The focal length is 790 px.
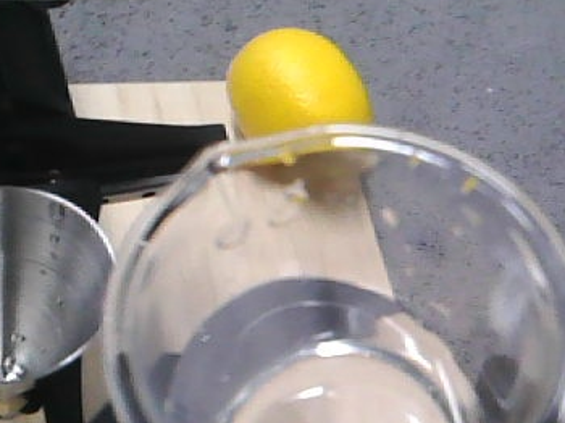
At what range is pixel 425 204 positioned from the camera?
10.6cm

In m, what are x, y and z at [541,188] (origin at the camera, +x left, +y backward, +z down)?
(-0.163, -0.487, -0.015)

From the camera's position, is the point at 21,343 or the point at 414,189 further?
the point at 21,343

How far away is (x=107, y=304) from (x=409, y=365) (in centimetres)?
4.9

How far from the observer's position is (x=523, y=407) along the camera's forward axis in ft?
0.320

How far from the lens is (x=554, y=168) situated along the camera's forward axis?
0.499 metres

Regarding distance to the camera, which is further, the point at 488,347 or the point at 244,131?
the point at 244,131

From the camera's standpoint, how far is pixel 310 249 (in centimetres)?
11.6

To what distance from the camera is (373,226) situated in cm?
11.1

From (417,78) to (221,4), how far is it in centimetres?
13.3

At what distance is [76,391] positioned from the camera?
189mm

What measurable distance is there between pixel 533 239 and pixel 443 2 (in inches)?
19.13

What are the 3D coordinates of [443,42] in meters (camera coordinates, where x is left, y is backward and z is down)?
(-0.110, -0.535, -0.116)

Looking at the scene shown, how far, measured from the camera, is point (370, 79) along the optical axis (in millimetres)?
497

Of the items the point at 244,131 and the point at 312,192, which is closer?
the point at 312,192

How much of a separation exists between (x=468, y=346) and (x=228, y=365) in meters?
0.035

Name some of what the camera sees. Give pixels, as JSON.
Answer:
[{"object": "clear glass beaker", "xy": [344, 362]}]

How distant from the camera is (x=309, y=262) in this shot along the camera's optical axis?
0.386 feet
